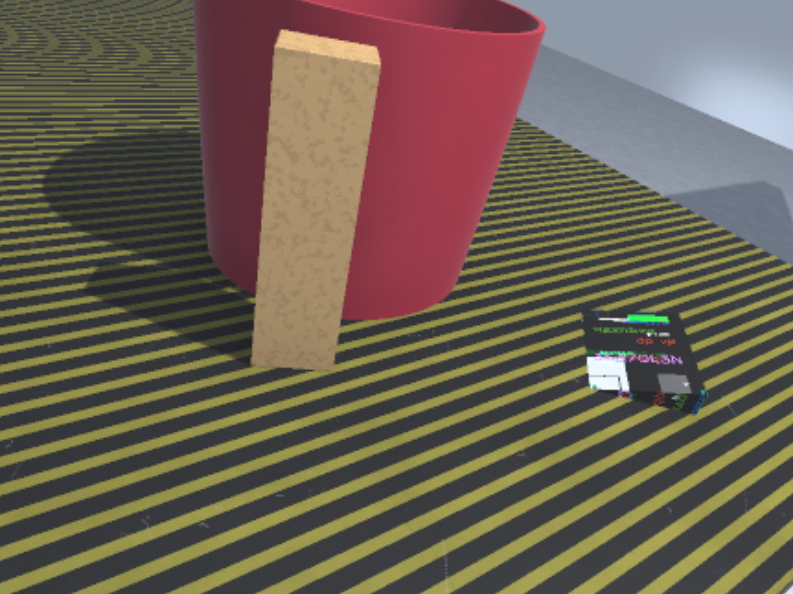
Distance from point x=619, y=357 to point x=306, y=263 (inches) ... 9.4
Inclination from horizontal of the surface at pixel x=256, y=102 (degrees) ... 86
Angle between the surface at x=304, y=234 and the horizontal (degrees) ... 90
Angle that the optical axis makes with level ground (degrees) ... 32
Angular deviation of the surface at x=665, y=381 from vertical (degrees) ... 75
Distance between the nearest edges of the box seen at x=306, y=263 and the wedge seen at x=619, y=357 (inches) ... 6.8
